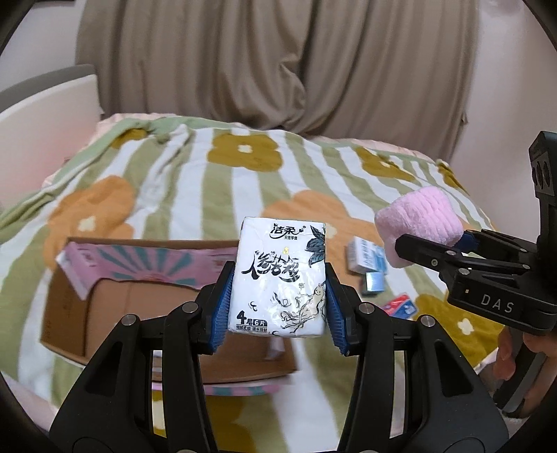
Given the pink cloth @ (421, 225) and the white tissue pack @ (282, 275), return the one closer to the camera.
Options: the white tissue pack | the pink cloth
the white tissue pack
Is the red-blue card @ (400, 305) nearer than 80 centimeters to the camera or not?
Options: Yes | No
Yes
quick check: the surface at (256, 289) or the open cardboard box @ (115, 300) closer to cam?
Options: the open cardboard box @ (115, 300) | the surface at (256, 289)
the surface at (256, 289)
